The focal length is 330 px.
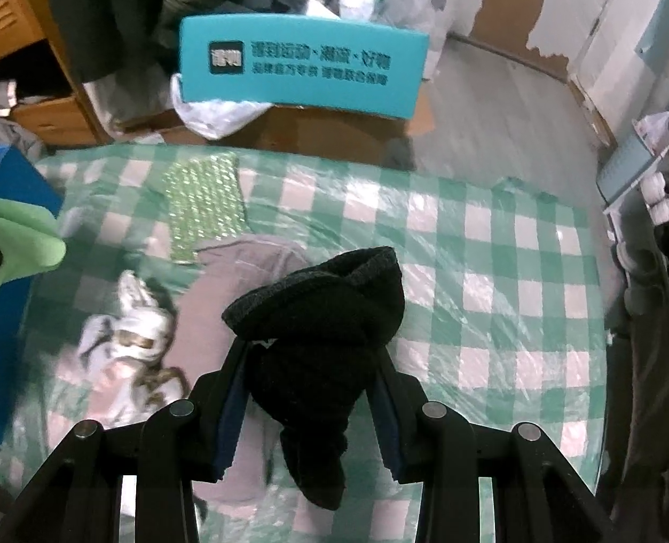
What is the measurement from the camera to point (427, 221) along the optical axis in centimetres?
30.4

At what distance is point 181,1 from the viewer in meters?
0.29

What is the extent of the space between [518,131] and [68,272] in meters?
1.24

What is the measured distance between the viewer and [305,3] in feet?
1.08

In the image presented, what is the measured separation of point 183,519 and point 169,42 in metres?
0.54

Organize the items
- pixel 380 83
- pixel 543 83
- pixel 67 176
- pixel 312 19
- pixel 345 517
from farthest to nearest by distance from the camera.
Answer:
pixel 543 83 → pixel 380 83 → pixel 312 19 → pixel 67 176 → pixel 345 517

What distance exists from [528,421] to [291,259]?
0.850 feet

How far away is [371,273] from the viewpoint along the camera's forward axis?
0.11 m

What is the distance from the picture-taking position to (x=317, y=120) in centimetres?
46.7

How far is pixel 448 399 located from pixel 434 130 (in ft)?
2.76

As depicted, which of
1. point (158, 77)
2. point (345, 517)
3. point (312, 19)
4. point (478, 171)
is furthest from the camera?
point (478, 171)

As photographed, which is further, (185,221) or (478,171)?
(478,171)

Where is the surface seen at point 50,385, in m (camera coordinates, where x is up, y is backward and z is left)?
(-0.109, -0.204, 0.258)

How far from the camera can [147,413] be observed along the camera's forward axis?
0.16 m

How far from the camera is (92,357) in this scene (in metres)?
0.20

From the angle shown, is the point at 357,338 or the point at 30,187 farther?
the point at 30,187

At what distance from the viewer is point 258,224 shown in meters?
0.30

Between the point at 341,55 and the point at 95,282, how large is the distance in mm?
400

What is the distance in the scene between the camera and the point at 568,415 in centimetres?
23.7

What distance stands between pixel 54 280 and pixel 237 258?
0.21 metres

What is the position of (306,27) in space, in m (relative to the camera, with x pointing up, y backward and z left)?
(0.315, -0.339, 0.030)

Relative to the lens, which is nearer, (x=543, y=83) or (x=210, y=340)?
(x=210, y=340)

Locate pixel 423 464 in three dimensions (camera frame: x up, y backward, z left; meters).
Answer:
(-0.044, -0.064, -0.021)
